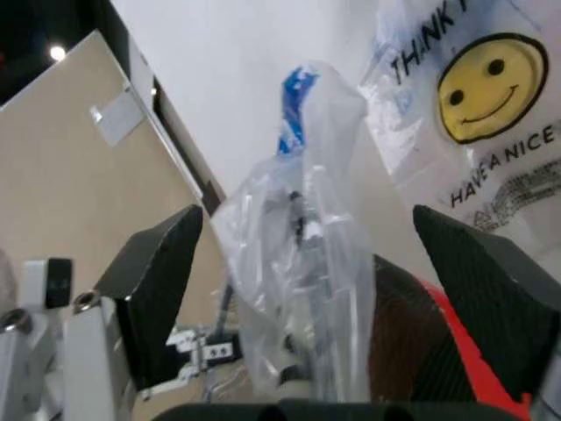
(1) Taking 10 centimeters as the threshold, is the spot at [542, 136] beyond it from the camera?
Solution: yes
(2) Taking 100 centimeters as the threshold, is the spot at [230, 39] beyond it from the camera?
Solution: no
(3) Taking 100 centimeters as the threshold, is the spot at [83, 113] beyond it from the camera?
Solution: yes
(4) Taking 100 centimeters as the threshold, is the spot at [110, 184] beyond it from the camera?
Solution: yes
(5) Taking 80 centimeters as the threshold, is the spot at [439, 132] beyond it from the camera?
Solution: no
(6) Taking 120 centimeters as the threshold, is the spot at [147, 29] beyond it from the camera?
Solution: no
